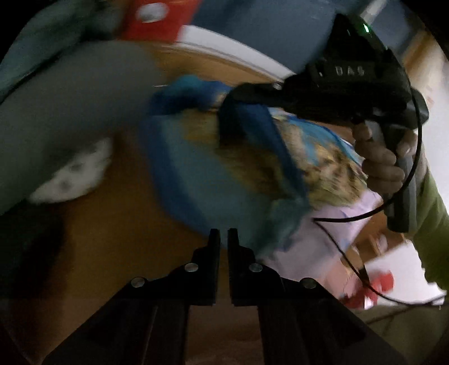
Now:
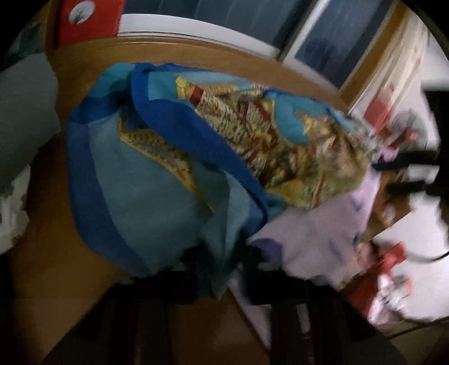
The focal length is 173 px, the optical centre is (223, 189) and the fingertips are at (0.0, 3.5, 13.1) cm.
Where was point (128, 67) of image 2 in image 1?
[198, 79]
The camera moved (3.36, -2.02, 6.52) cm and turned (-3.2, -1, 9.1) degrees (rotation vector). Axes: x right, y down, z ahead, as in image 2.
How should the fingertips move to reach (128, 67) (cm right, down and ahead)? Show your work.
Match in image 1: (198, 79)
Lens distortion: too large to triangulate
Depth ≈ 14.9 cm
Right of the camera ≈ -11.7 cm
Down from the camera ≈ -15.0 cm
From the fingertips = (right, down, depth) - fingertips = (-11.7, -15.0, 14.9) - (0.0, 3.5, 13.1) = (-11.7, -18.5, 1.8) cm
Between the fingers? no
